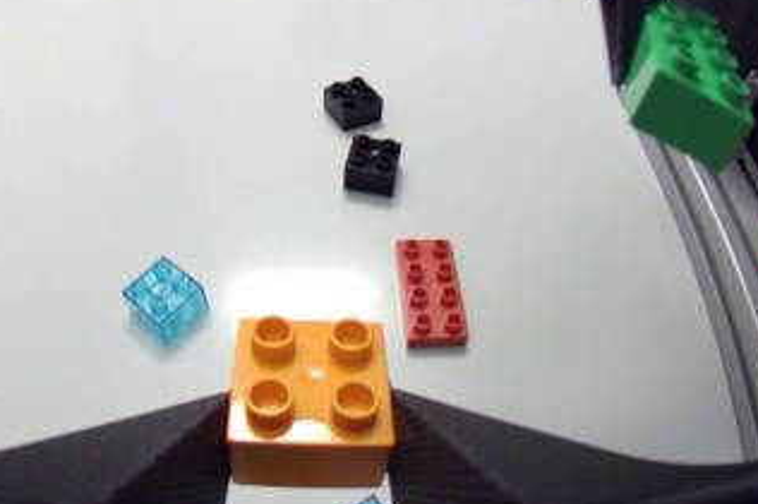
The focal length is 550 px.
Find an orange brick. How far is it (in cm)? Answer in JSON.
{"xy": [313, 397], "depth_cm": 10.5}
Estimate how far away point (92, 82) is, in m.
0.43
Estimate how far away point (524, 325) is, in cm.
27.6
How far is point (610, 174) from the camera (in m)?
0.35
